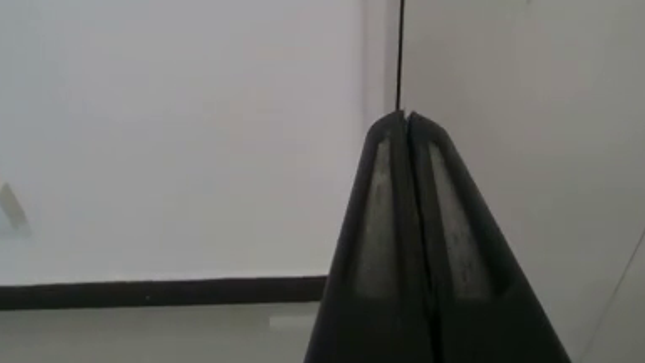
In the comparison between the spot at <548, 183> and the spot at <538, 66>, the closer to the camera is the spot at <538, 66>.
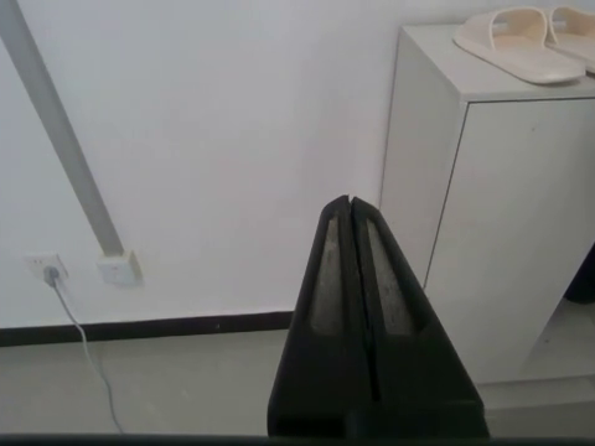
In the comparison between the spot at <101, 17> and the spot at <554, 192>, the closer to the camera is the spot at <554, 192>.
